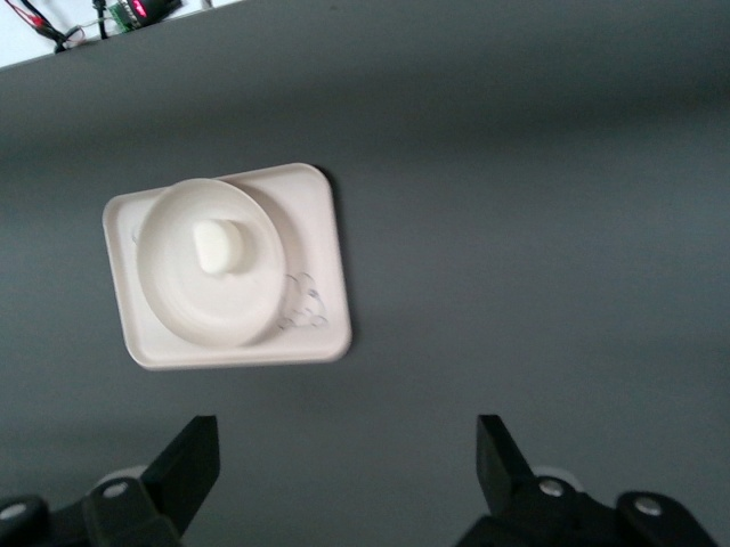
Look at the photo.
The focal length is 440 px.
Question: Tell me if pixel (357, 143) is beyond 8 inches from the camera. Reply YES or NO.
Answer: YES.

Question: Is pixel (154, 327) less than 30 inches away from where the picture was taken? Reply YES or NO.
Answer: YES.

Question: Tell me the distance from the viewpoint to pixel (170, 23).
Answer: Pixel (170, 23) has a depth from the camera of 19.6 inches.

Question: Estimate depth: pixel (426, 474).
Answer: The distance from the camera to pixel (426, 474) is 19.4 inches.

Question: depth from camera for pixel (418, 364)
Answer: The range from the camera to pixel (418, 364) is 18.9 inches.

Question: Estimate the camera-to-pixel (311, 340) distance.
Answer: The camera sees pixel (311, 340) at a depth of 19.8 inches.

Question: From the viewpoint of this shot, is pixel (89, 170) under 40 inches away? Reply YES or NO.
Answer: YES.

